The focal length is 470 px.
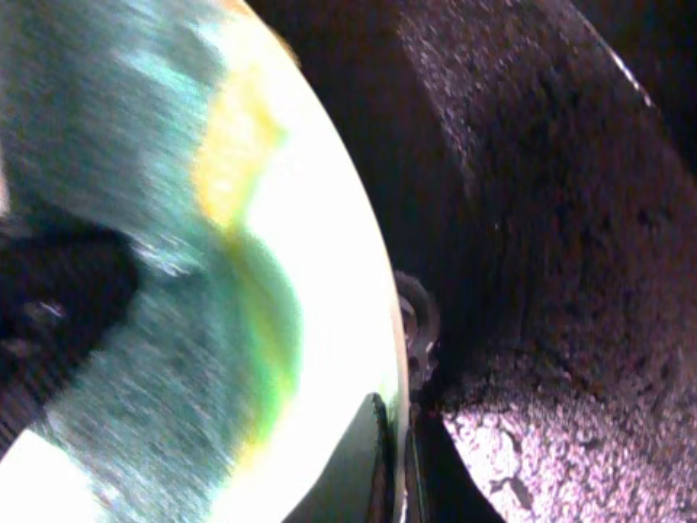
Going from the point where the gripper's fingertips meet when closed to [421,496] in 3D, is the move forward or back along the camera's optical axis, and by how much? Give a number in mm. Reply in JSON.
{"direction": "back", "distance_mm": 36}

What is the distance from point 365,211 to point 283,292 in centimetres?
2.6

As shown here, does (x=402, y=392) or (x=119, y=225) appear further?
(x=119, y=225)

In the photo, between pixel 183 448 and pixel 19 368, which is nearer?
pixel 19 368

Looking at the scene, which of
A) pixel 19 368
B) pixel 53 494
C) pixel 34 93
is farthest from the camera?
pixel 53 494

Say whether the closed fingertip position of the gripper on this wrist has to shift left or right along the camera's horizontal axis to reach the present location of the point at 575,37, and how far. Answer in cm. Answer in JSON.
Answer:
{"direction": "right", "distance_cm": 3.0}

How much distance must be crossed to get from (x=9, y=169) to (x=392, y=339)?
97 millimetres

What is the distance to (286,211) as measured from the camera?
0.312 feet

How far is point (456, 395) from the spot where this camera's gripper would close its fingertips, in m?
0.016

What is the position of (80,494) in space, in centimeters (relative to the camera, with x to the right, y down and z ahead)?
(-7.3, 6.4, 13.5)

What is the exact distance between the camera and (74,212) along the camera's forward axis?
112mm

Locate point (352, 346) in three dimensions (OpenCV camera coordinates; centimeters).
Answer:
(0.1, 1.7, 9.7)

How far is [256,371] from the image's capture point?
0.108 m

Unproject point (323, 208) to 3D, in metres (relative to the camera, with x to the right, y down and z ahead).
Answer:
(-0.005, -0.010, 0.092)

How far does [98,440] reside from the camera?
0.421 feet

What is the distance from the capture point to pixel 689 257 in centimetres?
7.7

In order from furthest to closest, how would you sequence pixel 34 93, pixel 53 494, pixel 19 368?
pixel 53 494, pixel 34 93, pixel 19 368

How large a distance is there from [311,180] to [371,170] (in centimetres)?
1.2

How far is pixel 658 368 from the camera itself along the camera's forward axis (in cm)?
8.4

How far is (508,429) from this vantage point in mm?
96

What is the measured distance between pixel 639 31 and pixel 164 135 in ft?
0.297

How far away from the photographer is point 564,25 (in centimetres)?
7.5

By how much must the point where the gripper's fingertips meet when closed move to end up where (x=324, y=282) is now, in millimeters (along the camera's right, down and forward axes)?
(-13, -30, 1)

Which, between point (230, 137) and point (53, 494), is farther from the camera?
point (53, 494)

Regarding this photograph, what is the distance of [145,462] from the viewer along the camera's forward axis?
12.5 centimetres

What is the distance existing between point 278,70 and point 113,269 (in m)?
0.059
